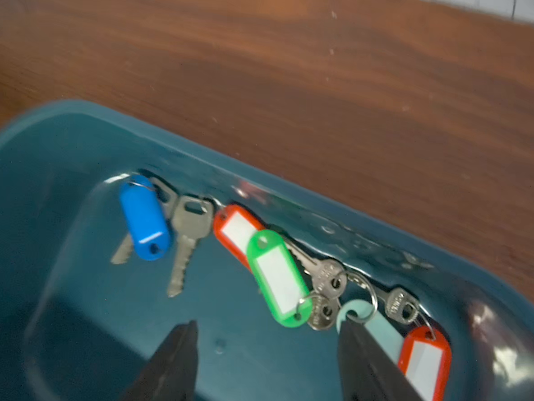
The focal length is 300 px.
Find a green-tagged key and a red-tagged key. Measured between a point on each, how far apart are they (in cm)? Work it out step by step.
Green-tagged key: at (273, 264), depth ≈ 16.4 cm
Red-tagged key: at (237, 225), depth ≈ 17.4 cm
Offset in the image plane ≈ 2.7 cm
Depth offset = 17.4 - 16.4 = 1.0 cm
Distance = √(offset in the image plane² + depth offset²) = √(2.7² + 1.0²) = 2.9 cm
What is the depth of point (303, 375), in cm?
15.7
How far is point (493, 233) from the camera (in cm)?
16.1
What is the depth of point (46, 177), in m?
0.164
